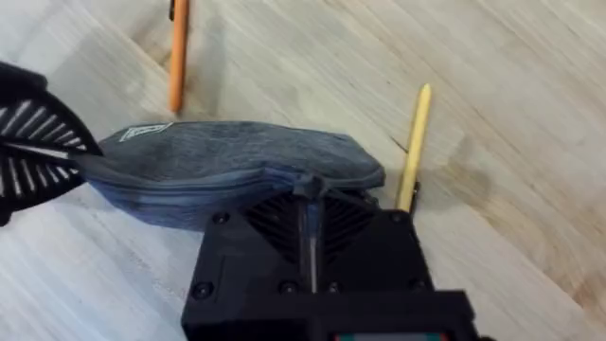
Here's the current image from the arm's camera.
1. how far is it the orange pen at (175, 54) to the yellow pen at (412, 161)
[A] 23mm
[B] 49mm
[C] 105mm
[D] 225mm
[D] 225mm
